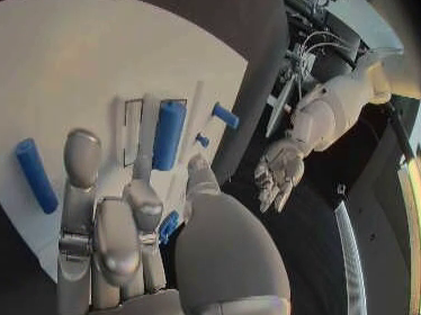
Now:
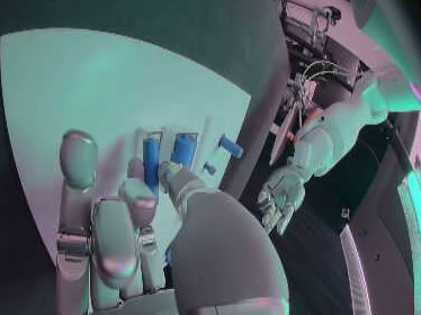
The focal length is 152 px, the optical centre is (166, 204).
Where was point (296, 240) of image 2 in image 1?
[292, 214]
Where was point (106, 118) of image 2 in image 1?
[75, 89]
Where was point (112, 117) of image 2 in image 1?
[81, 87]
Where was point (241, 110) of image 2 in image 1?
[237, 76]
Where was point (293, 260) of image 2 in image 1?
[289, 234]
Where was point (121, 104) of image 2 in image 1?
[91, 70]
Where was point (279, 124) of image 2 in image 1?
[276, 96]
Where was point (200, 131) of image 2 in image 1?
[190, 97]
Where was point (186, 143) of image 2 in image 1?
[173, 111]
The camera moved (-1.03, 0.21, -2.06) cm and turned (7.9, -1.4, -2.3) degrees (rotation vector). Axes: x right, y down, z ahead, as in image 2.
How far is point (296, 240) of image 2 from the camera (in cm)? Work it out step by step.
Same point in image 1: (292, 214)
Lens distortion: too large to triangulate
Estimated depth ≈ 120.2 cm
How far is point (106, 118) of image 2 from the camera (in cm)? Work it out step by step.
Same point in image 1: (75, 89)
Lens distortion: too large to triangulate
Estimated depth ≈ 11.9 cm
